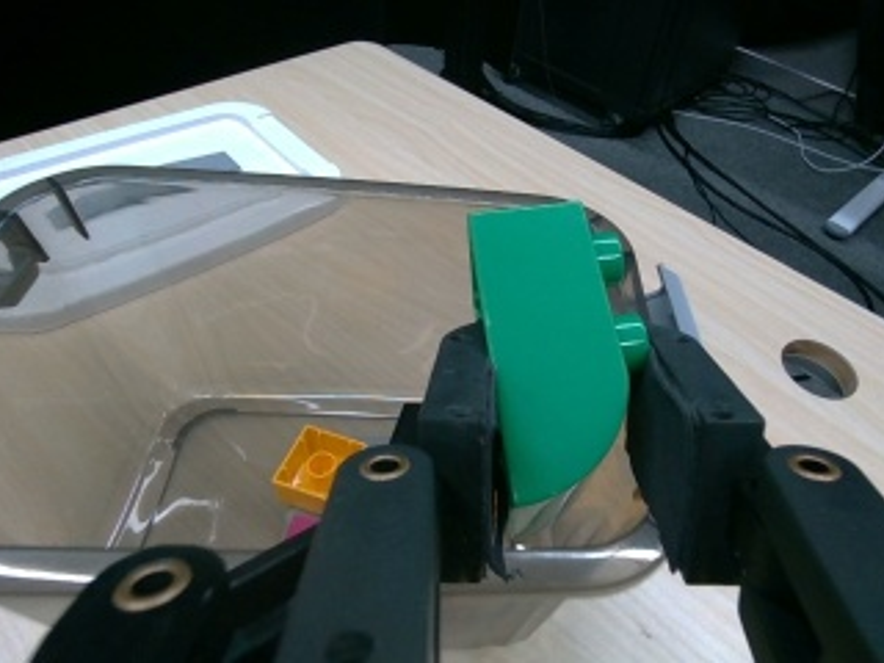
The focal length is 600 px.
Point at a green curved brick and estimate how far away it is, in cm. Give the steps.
Position in the image: (540, 291)
Endpoints: (541, 208), (570, 488)
Size in the image = sqrt((570 - 541)^2 + (488 - 208)^2) = 281 px
Physical size ≈ 4.4 cm
Depth = focal length * physical size / size in the image = 600 * 4.4 / 281 = 9.4 cm
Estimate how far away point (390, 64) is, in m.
0.60
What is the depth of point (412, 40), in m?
1.75
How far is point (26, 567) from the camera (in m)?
0.14
